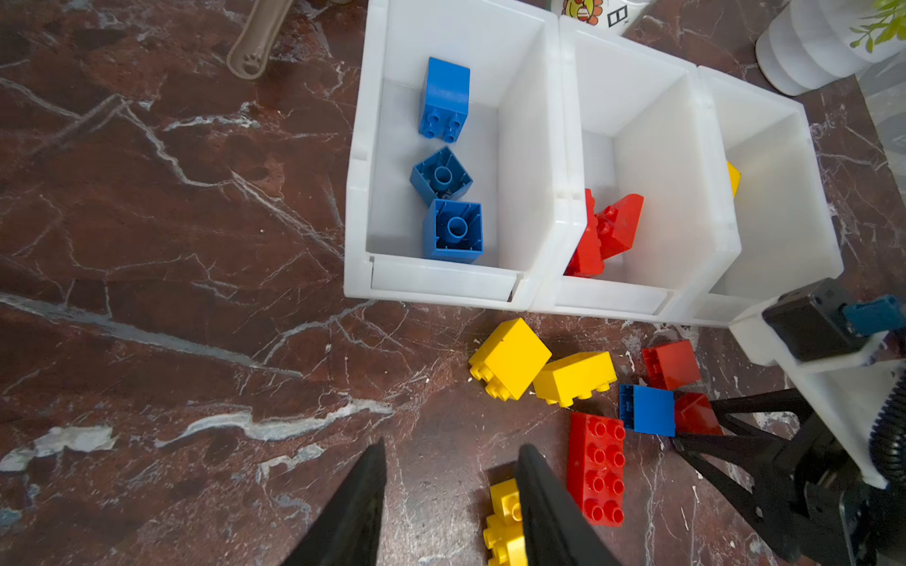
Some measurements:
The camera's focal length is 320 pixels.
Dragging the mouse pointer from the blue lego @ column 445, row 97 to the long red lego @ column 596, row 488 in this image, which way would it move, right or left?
right
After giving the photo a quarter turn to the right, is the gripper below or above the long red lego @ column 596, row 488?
above
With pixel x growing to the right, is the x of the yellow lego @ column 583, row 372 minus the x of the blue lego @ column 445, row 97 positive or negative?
positive
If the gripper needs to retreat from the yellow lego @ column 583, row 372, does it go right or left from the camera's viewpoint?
left
